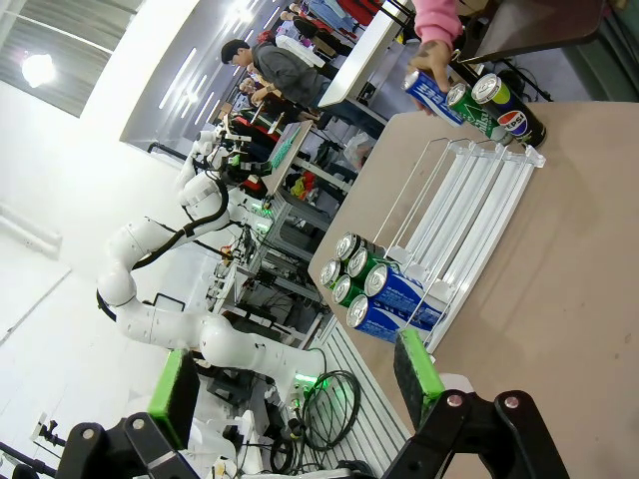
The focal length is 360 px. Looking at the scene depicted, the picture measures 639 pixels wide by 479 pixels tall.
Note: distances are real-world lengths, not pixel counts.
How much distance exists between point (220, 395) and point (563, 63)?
4.092 m

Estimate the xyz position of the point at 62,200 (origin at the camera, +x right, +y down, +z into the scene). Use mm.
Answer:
(-3018, -555, 3500)

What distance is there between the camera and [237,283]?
272.0 cm

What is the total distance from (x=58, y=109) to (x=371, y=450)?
4533 mm

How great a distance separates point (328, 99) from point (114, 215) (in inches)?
116.07

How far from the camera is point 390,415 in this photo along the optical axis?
755 mm

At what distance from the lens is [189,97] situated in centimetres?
465.7

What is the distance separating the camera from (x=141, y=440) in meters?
0.081

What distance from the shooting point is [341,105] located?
2261 mm

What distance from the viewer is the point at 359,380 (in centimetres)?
91.7

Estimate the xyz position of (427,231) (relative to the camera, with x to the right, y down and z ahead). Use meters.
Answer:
(0.209, -0.032, 0.684)

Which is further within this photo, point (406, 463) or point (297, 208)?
point (297, 208)

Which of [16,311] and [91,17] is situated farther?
[91,17]

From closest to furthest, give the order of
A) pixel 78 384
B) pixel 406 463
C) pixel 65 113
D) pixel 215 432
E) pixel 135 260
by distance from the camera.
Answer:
pixel 406 463 → pixel 135 260 → pixel 215 432 → pixel 78 384 → pixel 65 113

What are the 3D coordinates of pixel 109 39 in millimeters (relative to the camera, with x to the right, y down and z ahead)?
(-2475, -2447, 3275)

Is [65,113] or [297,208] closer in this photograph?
[297,208]

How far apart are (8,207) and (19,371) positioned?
7.837ft

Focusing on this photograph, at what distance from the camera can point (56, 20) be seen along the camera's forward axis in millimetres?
2956

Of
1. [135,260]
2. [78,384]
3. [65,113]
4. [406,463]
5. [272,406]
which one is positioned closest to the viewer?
[406,463]

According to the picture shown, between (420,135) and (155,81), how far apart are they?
12.779ft

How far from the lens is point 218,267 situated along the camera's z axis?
9.710 feet

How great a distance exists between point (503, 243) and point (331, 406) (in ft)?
2.234

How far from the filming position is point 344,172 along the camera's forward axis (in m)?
3.776
